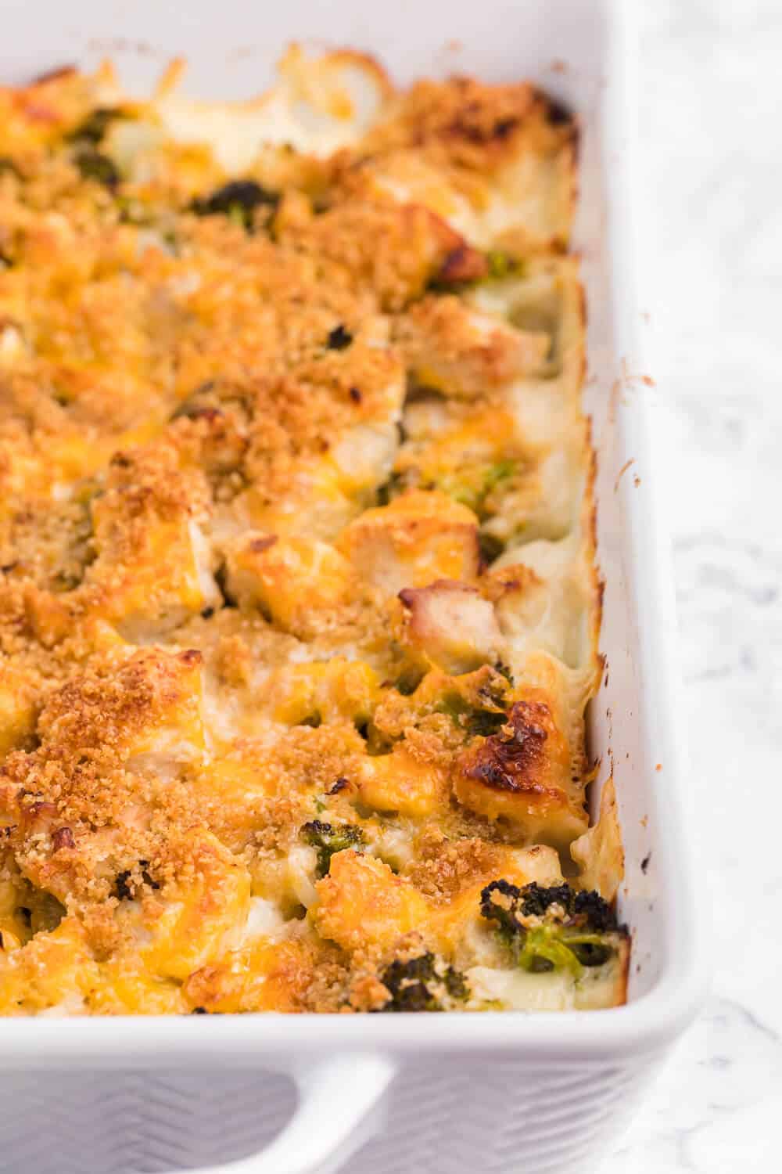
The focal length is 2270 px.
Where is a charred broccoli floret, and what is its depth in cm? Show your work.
Location: (552, 925)
Edges: (481, 904), (618, 945)
Size in the image = sqrt((618 - 481)^2 + (945 - 904)^2) = 143 px
Real size: about 3.5 cm
Distance = focal length * real size / size in the image = 2270 * 3.5 / 143 = 55.6 cm
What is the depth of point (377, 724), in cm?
60.9
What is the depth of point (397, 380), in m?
0.701
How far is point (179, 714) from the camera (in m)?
0.602
